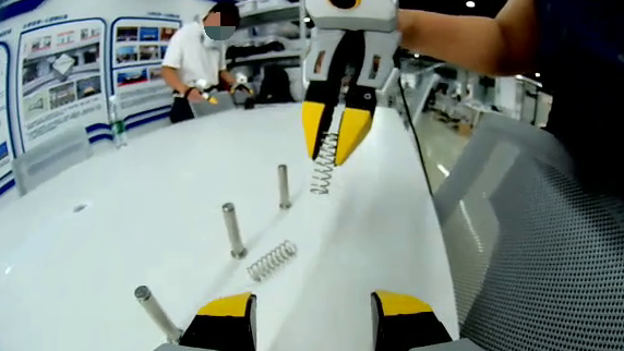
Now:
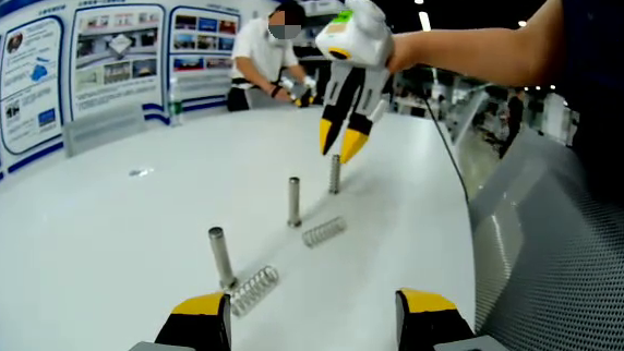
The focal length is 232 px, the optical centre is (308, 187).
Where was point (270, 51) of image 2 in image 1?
[206, 54]
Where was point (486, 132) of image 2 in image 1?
[438, 112]
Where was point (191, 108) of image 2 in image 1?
[134, 124]
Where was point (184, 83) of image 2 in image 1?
[129, 97]
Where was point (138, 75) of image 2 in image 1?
[82, 95]
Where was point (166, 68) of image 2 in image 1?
[110, 84]
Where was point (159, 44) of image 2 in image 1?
[102, 59]
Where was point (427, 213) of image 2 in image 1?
[388, 214]
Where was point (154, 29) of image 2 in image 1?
[96, 45]
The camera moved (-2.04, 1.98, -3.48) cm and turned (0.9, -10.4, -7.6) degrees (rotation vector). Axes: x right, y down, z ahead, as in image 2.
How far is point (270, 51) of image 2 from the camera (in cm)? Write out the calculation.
Match in image 1: (206, 54)
Lens distortion: too large to triangulate
Estimated depth ≈ 129.3 cm
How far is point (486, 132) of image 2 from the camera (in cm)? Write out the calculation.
Match in image 1: (438, 112)
Lens distortion: too large to triangulate
Estimated depth ≈ 399.6 cm
